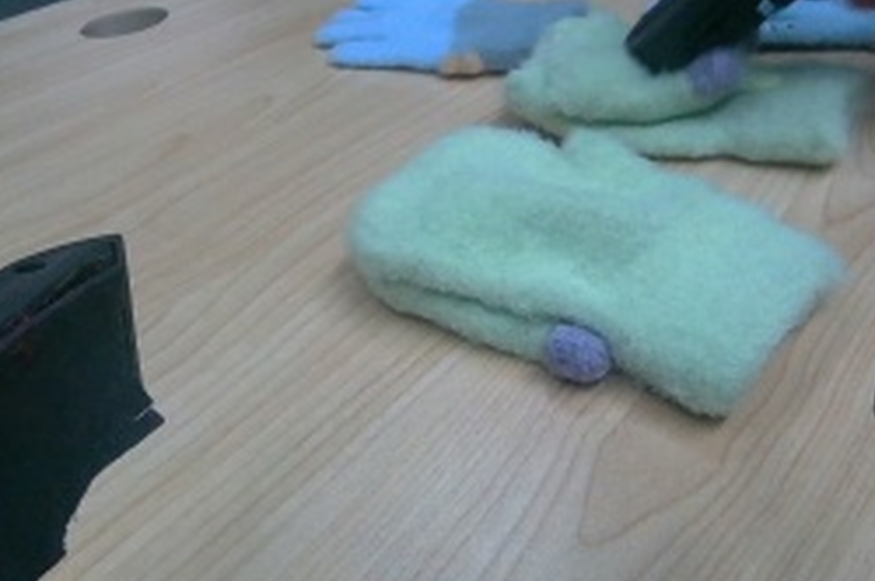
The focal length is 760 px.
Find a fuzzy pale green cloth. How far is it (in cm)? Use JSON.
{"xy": [523, 236], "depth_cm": 18.8}
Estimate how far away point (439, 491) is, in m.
0.156
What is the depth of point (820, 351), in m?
0.178
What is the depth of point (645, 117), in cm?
25.3
